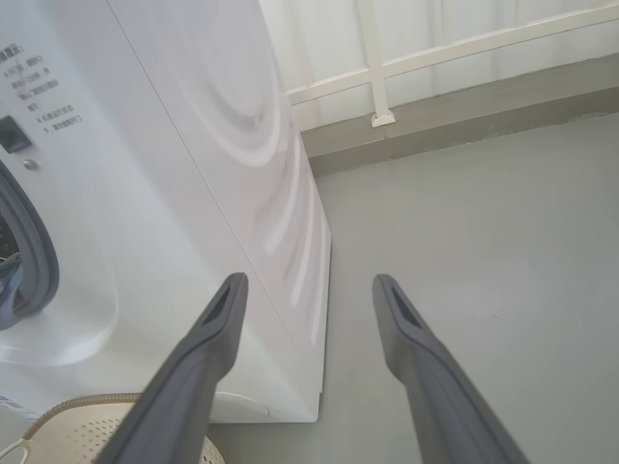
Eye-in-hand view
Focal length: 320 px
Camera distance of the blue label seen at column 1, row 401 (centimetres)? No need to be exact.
51

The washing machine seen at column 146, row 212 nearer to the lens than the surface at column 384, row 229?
Yes.

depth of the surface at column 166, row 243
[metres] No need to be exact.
0.24

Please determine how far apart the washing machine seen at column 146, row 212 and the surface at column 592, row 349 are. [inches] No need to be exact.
22

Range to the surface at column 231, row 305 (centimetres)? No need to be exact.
9

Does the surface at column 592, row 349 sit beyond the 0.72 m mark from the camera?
No.

